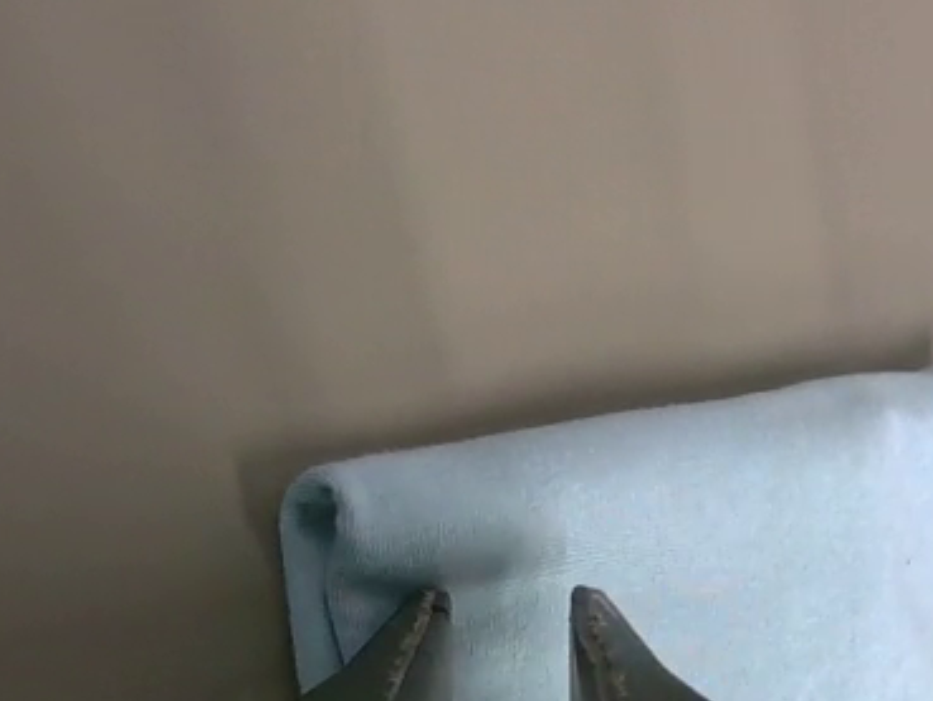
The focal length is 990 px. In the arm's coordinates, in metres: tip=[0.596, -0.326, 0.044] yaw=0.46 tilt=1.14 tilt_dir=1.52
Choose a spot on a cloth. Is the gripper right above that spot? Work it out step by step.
Cloth: at (807, 545)
Going straight down, the gripper lands at: (504, 612)
Offset right in the picture ~ 0.084 m
Offset up in the picture ~ 0.008 m
Picture right, in the arm's axes = (cos(yaw), sin(yaw)) = (cos(0.46), sin(0.46)) = (0.896, 0.444)
Picture up, in the arm's axes = (-sin(yaw), cos(yaw)) = (-0.444, 0.896)
Move = offset right * picture right + offset up * picture up = 0.084 * (0.896, 0.444) + 0.008 * (-0.444, 0.896) = (0.072, 0.044) m
Target = tip + move = (0.596, -0.326) + (0.072, 0.044) = (0.668, -0.282) m
Distance to move = sqrt(0.072**2 + 0.044**2) = 0.084 m
Lined up (within 0.02 m)? 0.084 >= 0.02, so no
